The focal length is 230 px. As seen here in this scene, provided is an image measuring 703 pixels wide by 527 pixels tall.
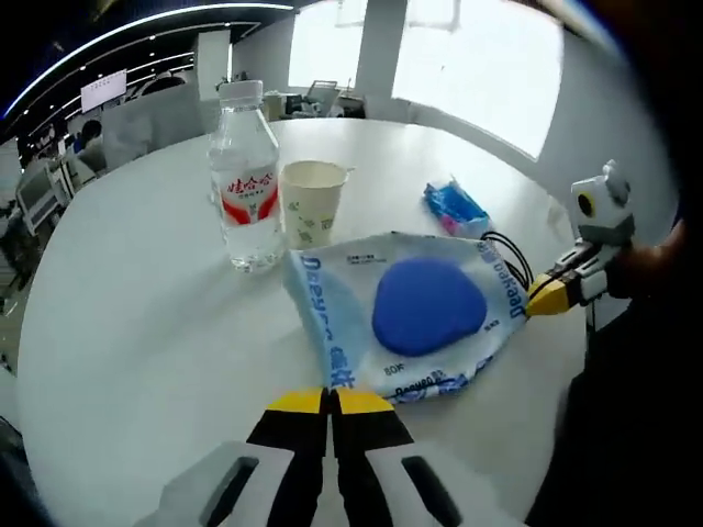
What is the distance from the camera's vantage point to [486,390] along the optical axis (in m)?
0.159

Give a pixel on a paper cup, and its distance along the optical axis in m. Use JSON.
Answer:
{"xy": [313, 203], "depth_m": 0.207}

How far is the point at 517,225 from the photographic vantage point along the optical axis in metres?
0.349

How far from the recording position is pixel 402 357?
13.6 centimetres

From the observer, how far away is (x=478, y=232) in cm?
30.8

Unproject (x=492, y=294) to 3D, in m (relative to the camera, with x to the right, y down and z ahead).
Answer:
(0.139, 0.016, 0.179)

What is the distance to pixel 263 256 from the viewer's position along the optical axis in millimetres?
217

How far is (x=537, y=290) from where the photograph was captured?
0.167 metres

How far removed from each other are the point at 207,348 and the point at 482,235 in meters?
0.381

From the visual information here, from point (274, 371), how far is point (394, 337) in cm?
9.6

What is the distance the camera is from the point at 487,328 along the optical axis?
6.45 inches

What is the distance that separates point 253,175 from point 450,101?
8.110 feet

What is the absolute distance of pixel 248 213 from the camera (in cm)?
17.2

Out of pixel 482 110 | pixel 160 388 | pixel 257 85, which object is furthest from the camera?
pixel 482 110

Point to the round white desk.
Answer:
[132, 317]

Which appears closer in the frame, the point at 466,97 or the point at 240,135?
the point at 240,135

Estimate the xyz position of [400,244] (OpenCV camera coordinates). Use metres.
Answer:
(0.048, -0.026, 0.180)

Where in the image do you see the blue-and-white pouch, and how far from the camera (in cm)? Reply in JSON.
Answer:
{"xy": [412, 313], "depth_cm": 14.7}

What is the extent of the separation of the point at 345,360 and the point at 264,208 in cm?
13.2

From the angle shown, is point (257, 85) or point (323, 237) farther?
point (323, 237)
